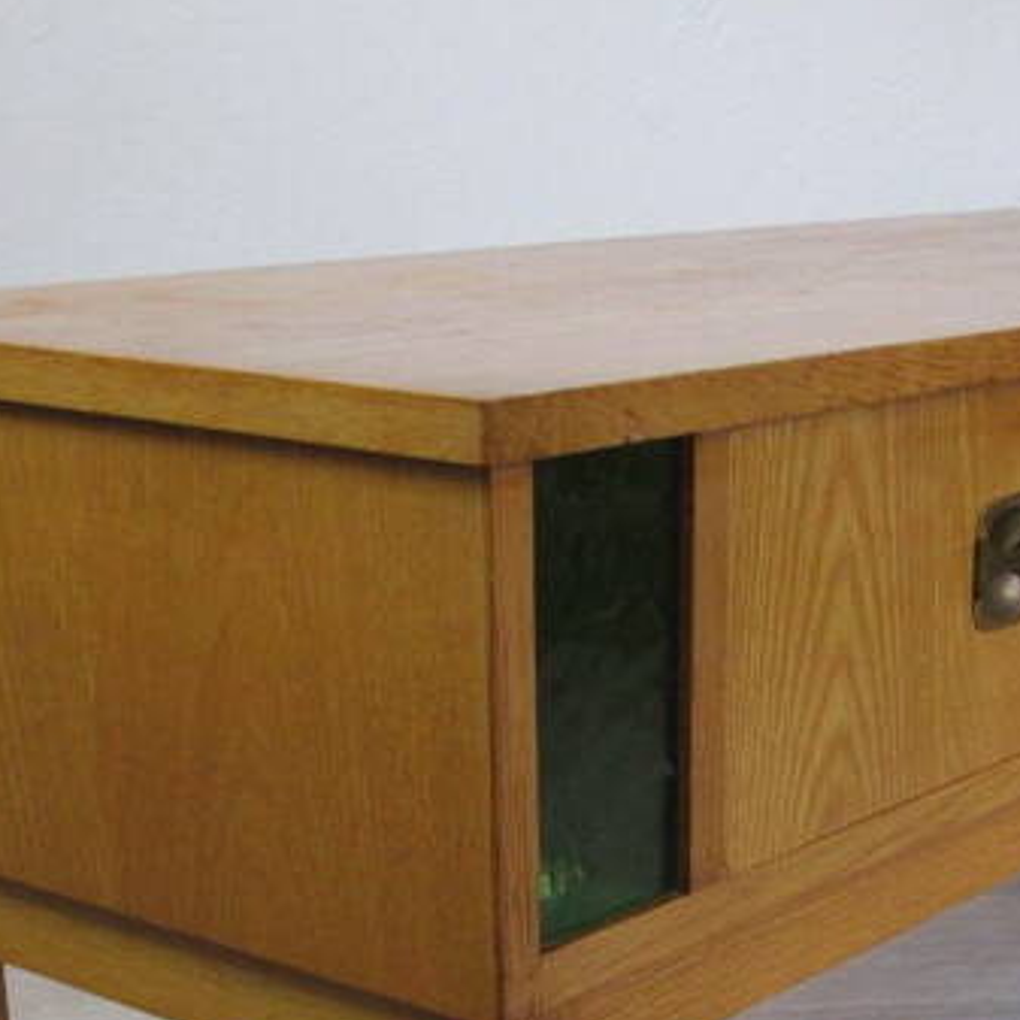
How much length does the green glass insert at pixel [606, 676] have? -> Estimated 0.20 meters.
